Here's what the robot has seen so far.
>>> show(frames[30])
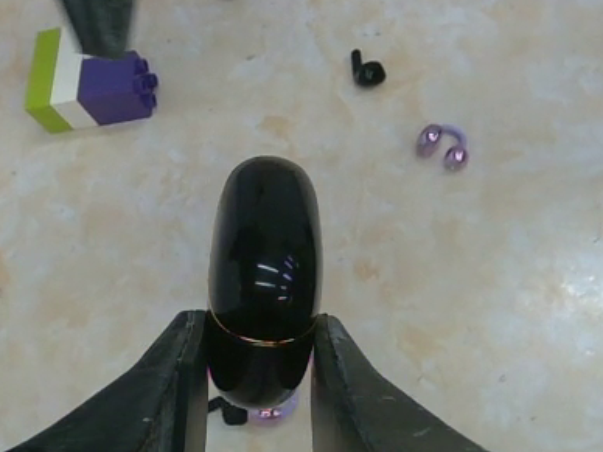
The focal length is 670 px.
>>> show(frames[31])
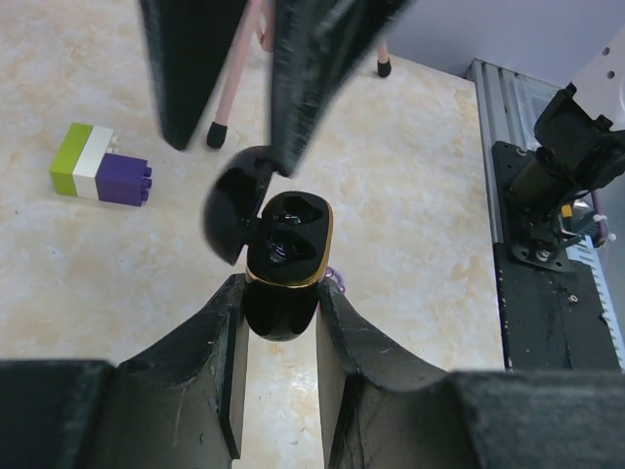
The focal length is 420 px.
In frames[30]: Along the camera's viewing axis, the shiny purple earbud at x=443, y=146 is 38.9 centimetres out.
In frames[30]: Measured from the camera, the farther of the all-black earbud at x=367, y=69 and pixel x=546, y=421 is the all-black earbud at x=367, y=69.
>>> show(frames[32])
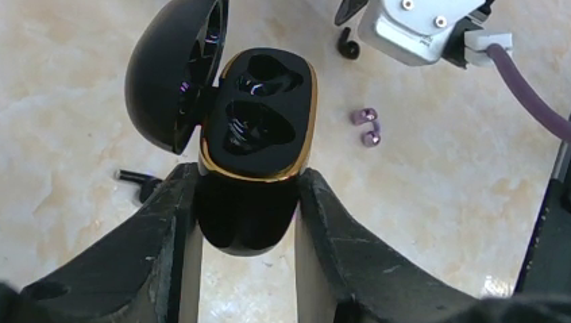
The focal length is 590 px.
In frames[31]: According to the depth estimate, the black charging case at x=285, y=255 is 12.0 centimetres from the camera.
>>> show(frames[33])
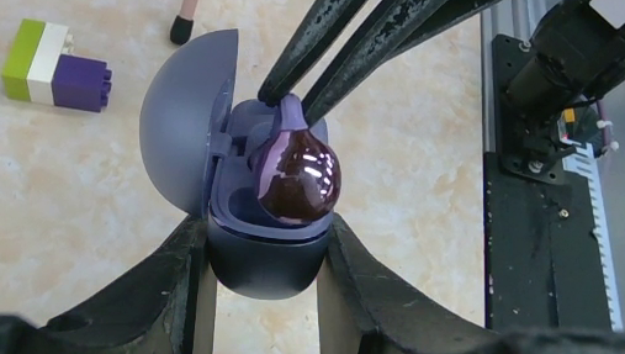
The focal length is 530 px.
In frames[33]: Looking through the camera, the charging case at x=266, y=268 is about 11.0 centimetres away.
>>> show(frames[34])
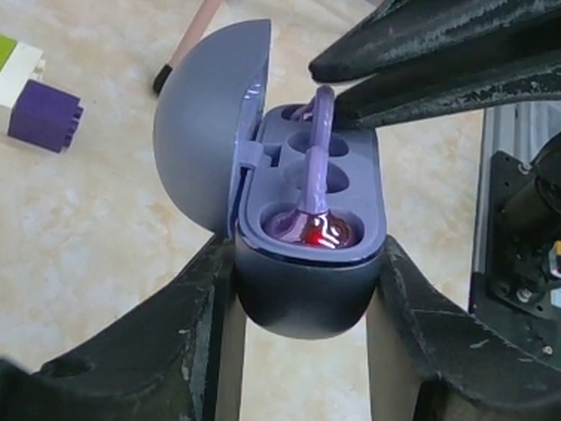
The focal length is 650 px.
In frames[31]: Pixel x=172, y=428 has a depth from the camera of 5.2 centimetres.
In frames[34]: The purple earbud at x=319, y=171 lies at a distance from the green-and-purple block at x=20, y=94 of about 40.2 centimetres.
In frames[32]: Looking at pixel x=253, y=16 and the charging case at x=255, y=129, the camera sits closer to the charging case at x=255, y=129.
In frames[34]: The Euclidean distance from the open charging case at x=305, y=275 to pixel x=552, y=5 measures 7.5 centimetres.
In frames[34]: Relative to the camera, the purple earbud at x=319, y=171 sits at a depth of 11.4 centimetres.
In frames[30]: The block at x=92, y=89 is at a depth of 42.3 centimetres.
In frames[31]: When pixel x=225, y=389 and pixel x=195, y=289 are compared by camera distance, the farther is pixel x=195, y=289.
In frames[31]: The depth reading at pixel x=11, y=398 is 3.1 centimetres.
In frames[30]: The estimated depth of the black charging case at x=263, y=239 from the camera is 12.9 centimetres.
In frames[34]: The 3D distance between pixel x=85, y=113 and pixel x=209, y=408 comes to 46.4 centimetres.
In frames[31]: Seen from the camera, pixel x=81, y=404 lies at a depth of 3.3 centimetres.
